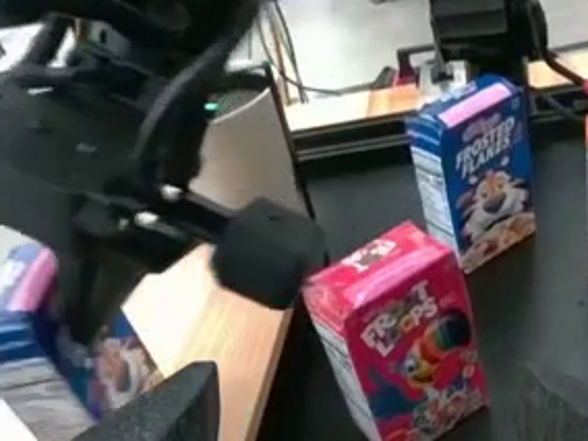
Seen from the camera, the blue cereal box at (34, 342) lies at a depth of 309mm.
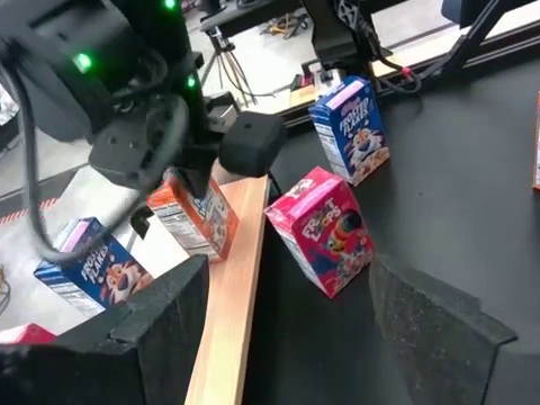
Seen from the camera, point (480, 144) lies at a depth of 468mm.
